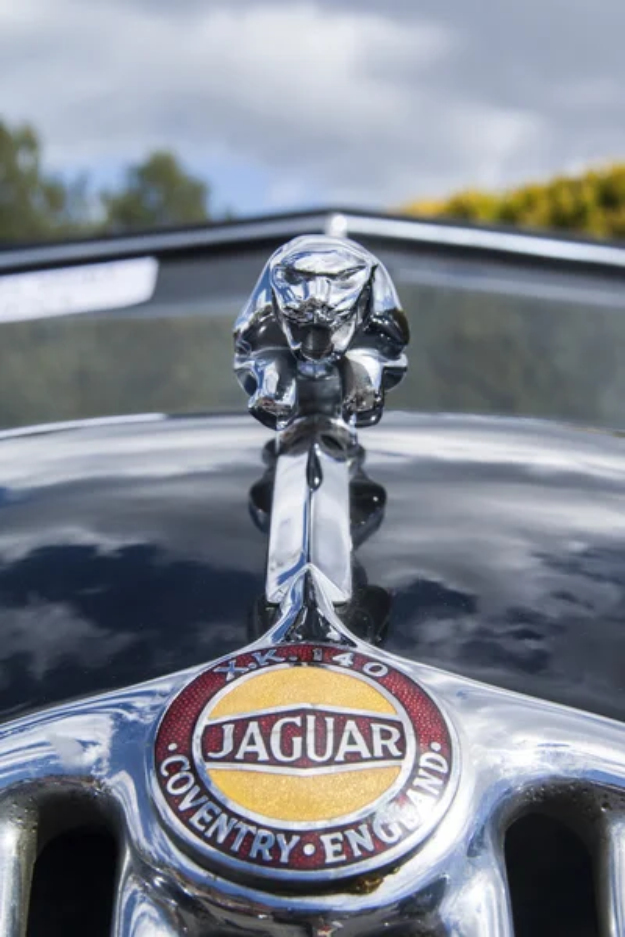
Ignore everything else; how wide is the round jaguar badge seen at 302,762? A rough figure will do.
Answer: Approximately 7 centimeters
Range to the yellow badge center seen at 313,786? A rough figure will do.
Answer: Approximately 38 centimeters
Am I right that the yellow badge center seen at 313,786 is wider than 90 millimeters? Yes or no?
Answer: No
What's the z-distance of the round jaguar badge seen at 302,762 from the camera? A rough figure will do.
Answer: Approximately 38 centimeters
